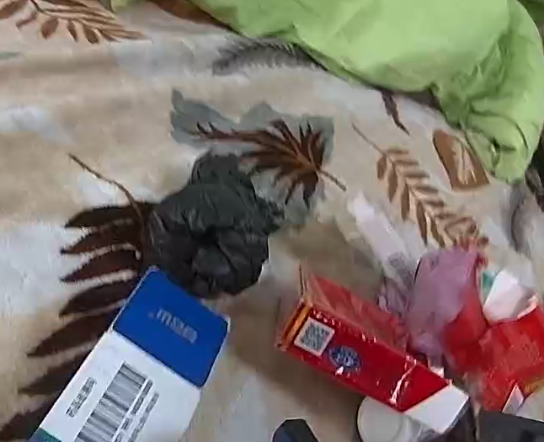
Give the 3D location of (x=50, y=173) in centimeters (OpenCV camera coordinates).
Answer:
(-9.5, -2.3, 21.0)

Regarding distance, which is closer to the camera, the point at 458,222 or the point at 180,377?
the point at 180,377

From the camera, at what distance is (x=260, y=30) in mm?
497

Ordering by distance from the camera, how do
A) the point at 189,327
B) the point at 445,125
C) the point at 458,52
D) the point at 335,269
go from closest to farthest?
the point at 189,327
the point at 335,269
the point at 458,52
the point at 445,125

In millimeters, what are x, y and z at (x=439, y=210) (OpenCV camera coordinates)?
(151, -12, 449)

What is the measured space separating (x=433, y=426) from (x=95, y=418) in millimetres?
147

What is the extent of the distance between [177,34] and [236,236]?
0.799ft

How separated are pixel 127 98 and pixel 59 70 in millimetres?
42

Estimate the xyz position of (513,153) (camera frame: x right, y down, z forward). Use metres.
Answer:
(0.333, -0.098, 0.650)

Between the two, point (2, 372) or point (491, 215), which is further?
point (491, 215)

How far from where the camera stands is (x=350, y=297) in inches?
9.27

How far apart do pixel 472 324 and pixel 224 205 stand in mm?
117

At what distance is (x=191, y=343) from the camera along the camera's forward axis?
0.16m

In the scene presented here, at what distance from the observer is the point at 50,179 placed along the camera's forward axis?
208 mm

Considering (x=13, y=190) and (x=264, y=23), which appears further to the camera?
(x=264, y=23)

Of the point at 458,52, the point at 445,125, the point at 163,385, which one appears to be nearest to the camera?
the point at 163,385

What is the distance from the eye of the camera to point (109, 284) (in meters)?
0.19

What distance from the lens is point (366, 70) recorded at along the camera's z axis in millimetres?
563

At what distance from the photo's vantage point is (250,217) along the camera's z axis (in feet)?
0.71

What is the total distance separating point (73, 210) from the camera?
0.20 meters

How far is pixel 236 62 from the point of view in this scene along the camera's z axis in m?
0.41

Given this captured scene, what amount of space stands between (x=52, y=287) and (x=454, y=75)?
0.69m

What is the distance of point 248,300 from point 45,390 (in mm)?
108
